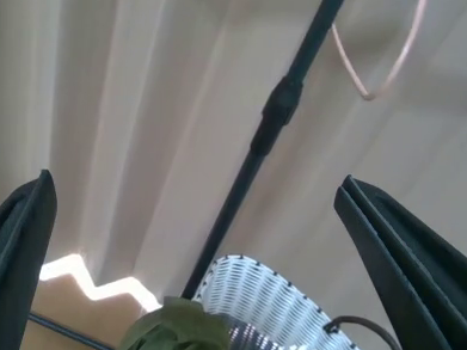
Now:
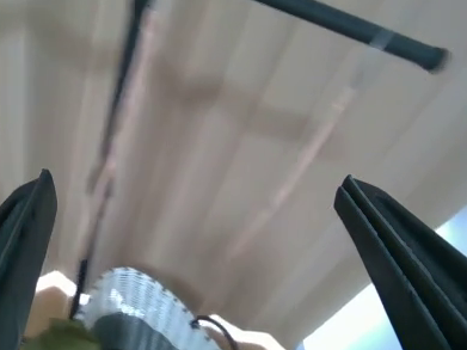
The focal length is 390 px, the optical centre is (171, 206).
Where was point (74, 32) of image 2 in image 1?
out of view
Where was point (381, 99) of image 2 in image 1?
out of view
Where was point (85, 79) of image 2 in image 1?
[228, 24]
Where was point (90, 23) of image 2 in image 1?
out of view
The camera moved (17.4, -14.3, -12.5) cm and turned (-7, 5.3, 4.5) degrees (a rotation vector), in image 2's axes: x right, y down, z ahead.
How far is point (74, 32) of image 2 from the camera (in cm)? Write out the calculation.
Match in image 1: out of view, so can't triangulate
Depth by eye ≈ 66.5 cm
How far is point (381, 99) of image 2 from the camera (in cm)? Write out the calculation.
Match in image 1: out of view, so can't triangulate
Depth by eye ≈ 73.9 cm
